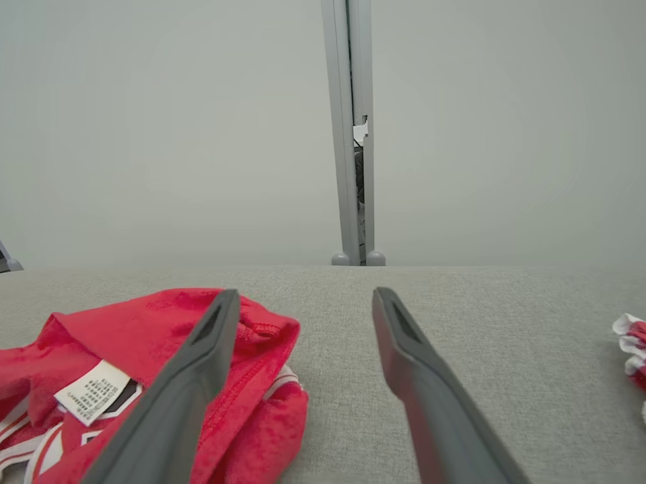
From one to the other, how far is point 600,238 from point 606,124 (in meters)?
0.198

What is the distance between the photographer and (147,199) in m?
0.743

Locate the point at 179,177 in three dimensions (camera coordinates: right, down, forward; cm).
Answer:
(-31.1, -13.9, 70.8)

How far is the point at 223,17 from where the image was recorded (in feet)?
1.880

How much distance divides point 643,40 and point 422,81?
0.305 metres

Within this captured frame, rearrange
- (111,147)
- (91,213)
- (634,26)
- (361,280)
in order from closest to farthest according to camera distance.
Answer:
(361,280), (634,26), (111,147), (91,213)

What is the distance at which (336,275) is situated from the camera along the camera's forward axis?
0.393 metres

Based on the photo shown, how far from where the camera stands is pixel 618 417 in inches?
7.80

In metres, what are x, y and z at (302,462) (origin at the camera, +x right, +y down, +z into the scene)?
(-0.012, 0.129, 0.182)

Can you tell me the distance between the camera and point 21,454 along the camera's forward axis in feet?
0.607

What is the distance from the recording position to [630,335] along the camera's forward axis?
221mm

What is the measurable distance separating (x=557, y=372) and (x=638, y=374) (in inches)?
1.74

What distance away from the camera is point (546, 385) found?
0.224m

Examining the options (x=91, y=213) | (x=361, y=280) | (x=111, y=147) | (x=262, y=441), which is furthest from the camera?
(x=91, y=213)

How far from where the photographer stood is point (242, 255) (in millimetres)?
761

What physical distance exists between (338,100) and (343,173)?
127mm

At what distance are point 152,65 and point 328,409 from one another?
0.686m

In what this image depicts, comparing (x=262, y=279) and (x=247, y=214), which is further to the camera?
(x=247, y=214)

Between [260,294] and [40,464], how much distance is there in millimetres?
228

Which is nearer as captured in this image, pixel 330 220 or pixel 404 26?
pixel 404 26

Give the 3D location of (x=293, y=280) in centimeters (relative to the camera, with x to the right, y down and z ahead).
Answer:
(-3.6, 4.6, 38.6)

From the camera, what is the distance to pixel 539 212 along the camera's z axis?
2.019 ft

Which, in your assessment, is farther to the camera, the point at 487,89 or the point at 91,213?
the point at 91,213
